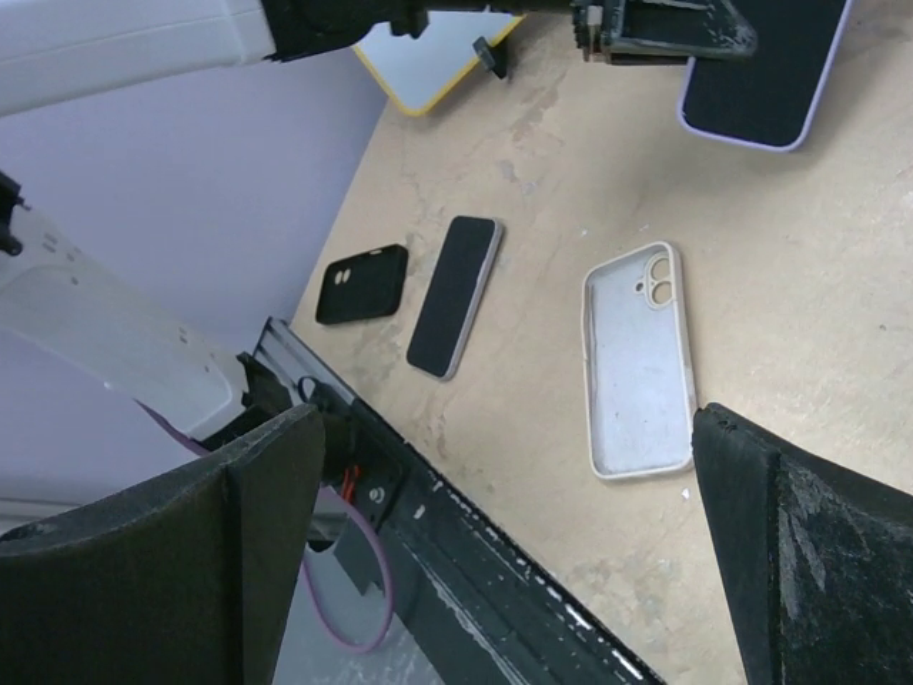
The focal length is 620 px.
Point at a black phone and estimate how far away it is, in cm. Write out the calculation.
Location: (471, 239)
Opposite edges: (428, 372), (479, 219)
Size in the image = sqrt((479 - 428)^2 + (372 - 219)^2) = 161 px
Real size: about 14.3 cm
Depth = focal length * real size / size in the image = 620 * 14.3 / 161 = 55.1 cm
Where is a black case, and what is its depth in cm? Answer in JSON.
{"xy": [363, 278], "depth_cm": 67.6}
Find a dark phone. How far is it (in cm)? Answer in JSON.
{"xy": [749, 100], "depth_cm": 36.2}
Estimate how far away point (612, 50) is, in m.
0.339
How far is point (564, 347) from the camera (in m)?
0.459
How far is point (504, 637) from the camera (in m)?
0.424
